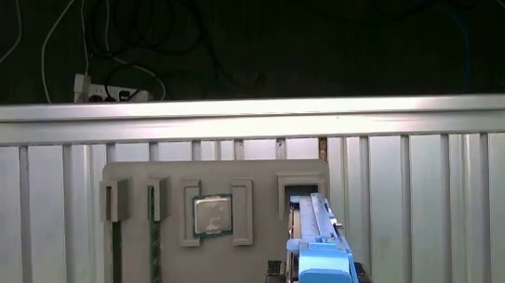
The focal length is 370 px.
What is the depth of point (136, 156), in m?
0.344
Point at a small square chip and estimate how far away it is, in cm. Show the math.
Location: (211, 215)
Edge pixels: (212, 195), (213, 235)
Size in the image = √((213 − 212)² + (235 − 195)²) = 40 px
True size ≈ 3.6 cm
Depth = focal length × true size ÷ size in the image = 370 × 3.6 ÷ 40 = 33.3 cm
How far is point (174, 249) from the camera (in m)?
0.337
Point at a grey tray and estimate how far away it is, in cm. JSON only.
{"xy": [260, 177], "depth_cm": 34.2}
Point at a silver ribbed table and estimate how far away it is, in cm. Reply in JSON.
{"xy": [466, 215], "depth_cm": 36.0}
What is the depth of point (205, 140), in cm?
34.8
